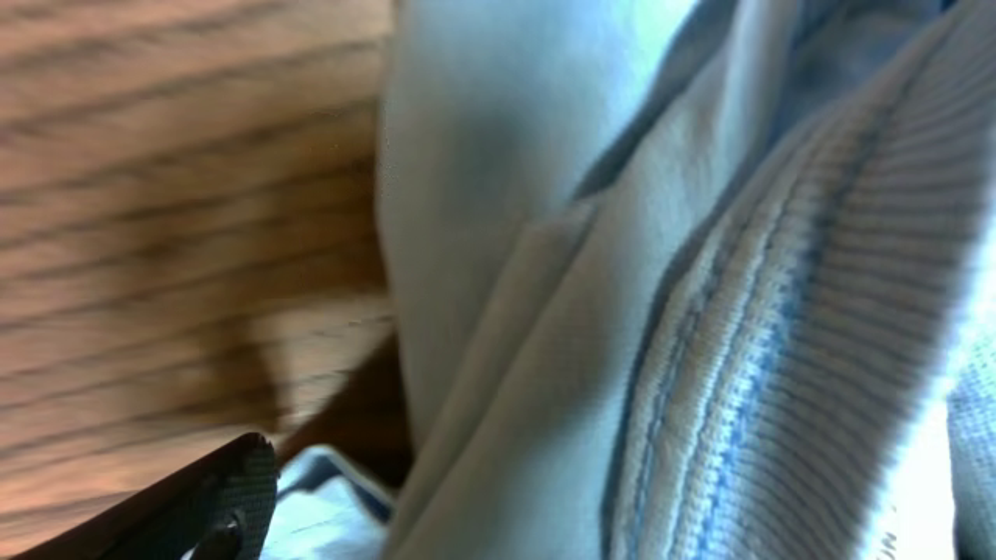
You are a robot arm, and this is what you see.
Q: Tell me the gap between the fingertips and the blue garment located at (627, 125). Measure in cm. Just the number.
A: 6.8
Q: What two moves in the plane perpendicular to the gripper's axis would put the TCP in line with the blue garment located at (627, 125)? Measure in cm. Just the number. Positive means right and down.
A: [2.5, -5.8]
